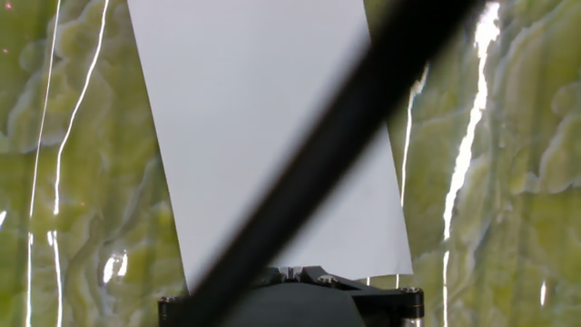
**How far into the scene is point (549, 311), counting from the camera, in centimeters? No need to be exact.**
40 centimeters

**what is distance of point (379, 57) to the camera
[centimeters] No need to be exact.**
39 centimeters

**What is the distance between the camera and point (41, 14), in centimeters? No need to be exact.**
38 centimeters

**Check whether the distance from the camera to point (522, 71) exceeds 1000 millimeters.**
no

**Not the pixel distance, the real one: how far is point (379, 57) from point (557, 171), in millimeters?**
207 millimeters

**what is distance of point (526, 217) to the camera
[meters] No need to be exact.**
0.40 meters

